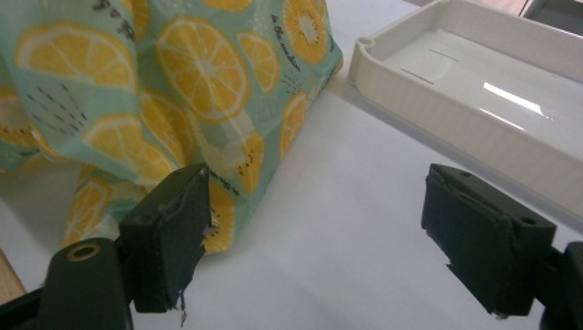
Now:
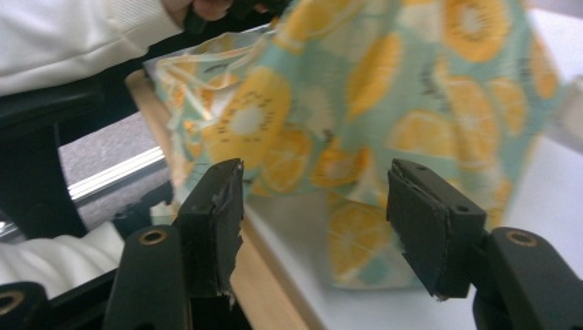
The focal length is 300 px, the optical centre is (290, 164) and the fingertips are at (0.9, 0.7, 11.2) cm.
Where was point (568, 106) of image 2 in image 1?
[357, 69]
